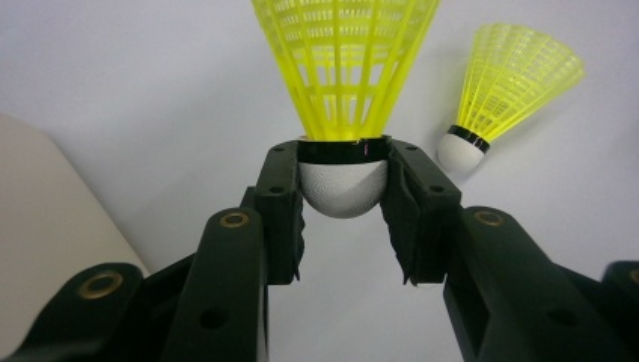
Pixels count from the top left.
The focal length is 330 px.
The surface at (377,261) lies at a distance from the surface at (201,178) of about 125 mm.
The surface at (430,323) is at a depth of 206 mm.
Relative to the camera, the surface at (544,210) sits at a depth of 217 mm.
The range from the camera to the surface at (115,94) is 213 mm.
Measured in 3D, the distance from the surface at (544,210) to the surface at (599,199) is 39 mm.
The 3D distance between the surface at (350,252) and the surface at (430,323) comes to 67 mm.
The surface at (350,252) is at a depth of 209 mm.
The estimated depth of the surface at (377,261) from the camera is 209 mm.
